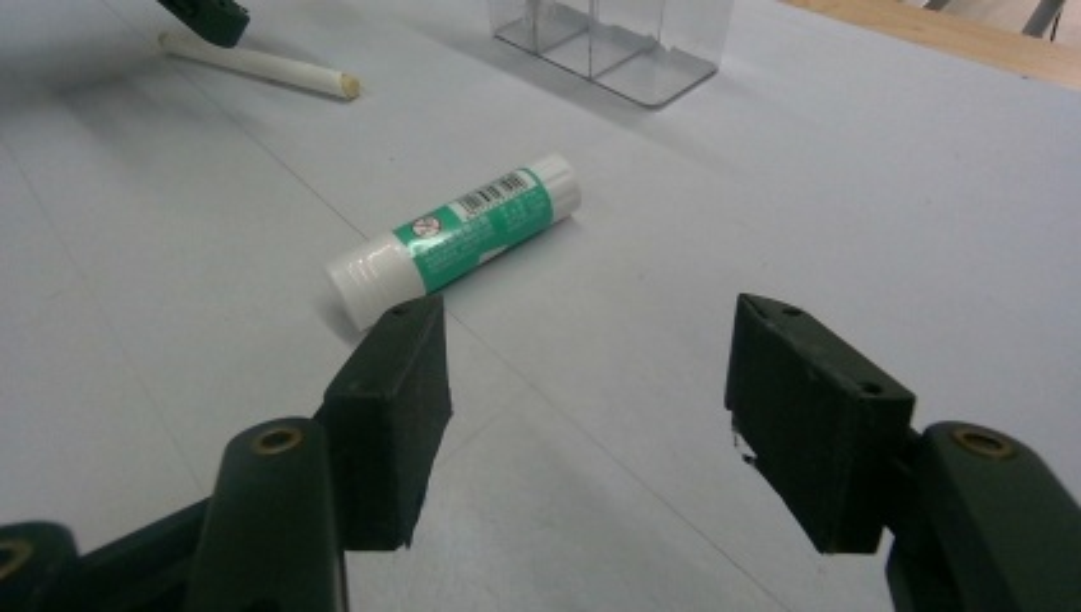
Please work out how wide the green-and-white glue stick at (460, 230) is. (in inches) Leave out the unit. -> 0.9
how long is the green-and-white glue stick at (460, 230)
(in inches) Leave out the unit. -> 3.7
